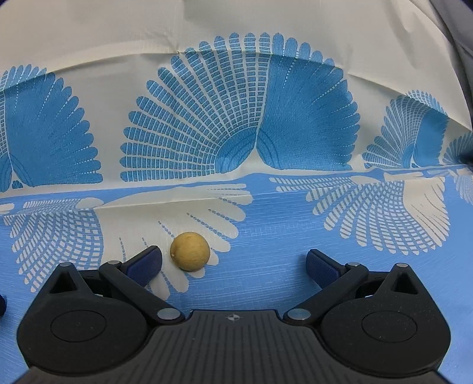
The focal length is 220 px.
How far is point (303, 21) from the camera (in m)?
0.172
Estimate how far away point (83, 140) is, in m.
0.181
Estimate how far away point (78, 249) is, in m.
0.141
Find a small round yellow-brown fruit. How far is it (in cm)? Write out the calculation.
Position in the image: (189, 250)
Opposite edges: (178, 235), (202, 267)
Size in pixels = √((202 - 178)² + (267 - 235)²) = 40 px
Physical size ≈ 2.6 cm
Depth = focal length × physical size / size in pixels = 220 × 2.6 / 40 = 14.3 cm
